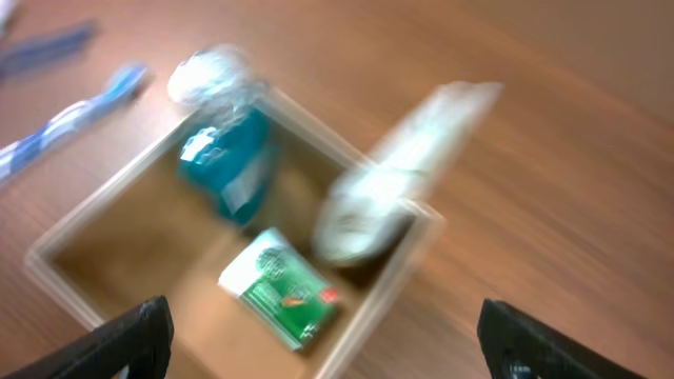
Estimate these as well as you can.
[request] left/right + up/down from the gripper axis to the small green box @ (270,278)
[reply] left by 56 mm, down by 120 mm
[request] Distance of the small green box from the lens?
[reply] about 292 mm
